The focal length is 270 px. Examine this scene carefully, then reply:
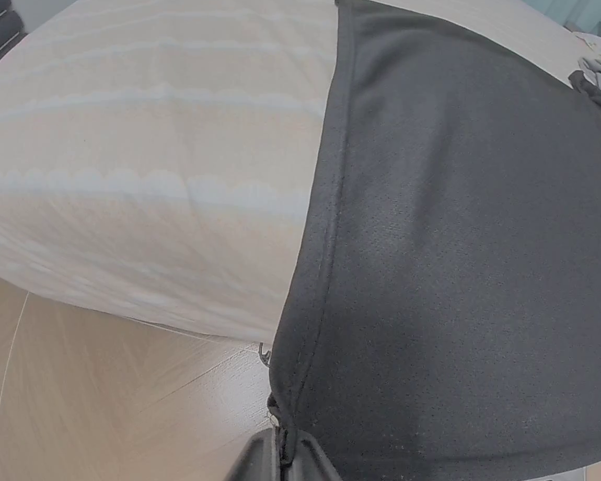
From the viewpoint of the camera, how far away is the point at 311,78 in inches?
7.62

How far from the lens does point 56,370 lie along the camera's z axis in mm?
419

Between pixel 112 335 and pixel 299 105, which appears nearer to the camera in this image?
pixel 299 105

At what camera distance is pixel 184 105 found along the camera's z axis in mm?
171

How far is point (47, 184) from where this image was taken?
14.9cm

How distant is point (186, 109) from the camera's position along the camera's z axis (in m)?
0.169

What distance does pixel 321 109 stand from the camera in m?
0.178

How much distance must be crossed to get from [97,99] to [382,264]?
0.777 ft

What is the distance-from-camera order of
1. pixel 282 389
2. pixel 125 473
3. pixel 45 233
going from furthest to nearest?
1. pixel 125 473
2. pixel 45 233
3. pixel 282 389

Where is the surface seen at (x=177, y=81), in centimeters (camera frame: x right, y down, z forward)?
(-8.8, -12.2, 18.2)

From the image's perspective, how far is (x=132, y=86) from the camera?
17.9 cm

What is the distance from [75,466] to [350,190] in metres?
0.720

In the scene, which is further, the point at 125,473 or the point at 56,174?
the point at 125,473

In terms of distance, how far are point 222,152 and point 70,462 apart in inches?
27.32

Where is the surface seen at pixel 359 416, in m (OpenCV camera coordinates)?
(0.029, 0.079, 0.106)

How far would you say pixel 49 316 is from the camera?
0.475 metres

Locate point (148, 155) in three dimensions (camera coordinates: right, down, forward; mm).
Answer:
(-91, -55, 153)

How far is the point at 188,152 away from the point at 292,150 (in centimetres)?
6.2

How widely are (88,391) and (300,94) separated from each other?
644mm

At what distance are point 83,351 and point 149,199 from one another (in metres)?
0.547

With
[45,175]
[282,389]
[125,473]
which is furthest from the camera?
[125,473]

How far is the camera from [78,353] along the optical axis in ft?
1.462

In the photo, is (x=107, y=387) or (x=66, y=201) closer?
(x=66, y=201)
